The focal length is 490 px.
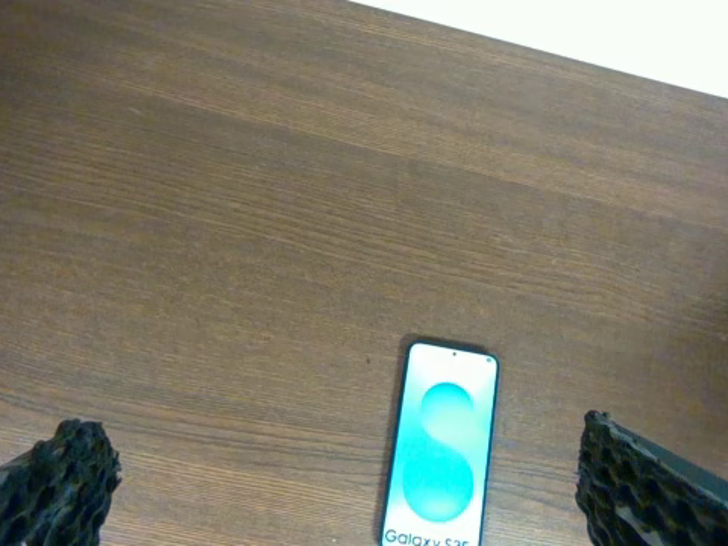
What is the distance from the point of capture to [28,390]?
1.154ft

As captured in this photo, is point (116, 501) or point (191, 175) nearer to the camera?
point (116, 501)

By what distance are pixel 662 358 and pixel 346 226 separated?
0.30 m

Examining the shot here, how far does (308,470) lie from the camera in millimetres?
368

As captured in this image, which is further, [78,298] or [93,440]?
[78,298]

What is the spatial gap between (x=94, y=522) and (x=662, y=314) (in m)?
0.47

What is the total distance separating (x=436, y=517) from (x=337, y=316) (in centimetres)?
16.9

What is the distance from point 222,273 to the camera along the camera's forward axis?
0.39 metres

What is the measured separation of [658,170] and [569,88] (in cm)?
11.6

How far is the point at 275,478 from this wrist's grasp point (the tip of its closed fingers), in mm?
300

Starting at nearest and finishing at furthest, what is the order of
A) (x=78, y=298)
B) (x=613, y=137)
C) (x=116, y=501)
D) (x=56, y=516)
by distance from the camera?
1. (x=56, y=516)
2. (x=116, y=501)
3. (x=78, y=298)
4. (x=613, y=137)

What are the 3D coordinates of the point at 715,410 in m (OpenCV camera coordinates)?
(0.303, 0.118, 0.429)

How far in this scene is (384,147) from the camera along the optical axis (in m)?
0.44

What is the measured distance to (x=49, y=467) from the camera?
0.251 ft

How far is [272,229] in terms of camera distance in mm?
407

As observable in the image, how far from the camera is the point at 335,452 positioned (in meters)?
0.37

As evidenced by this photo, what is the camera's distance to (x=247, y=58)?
440 millimetres

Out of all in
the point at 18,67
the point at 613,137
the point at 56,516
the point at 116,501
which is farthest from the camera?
the point at 613,137

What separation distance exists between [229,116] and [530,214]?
0.28 m

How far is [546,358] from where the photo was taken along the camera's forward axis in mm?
417

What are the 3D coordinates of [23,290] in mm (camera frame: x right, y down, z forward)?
(-261, 13, 367)

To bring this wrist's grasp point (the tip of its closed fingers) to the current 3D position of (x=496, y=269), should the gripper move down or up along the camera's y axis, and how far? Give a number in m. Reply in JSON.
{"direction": "up", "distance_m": 0.037}

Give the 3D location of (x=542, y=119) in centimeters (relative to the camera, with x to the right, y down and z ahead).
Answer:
(16.9, -14.6, 47.2)

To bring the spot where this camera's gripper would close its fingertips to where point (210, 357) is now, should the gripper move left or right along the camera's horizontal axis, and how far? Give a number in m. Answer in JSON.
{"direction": "left", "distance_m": 0.115}

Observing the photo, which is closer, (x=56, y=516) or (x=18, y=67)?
(x=56, y=516)

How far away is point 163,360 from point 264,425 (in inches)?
3.63

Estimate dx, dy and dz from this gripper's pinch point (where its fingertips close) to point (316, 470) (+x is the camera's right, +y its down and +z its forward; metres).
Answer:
(-0.032, 0.115, 0.274)
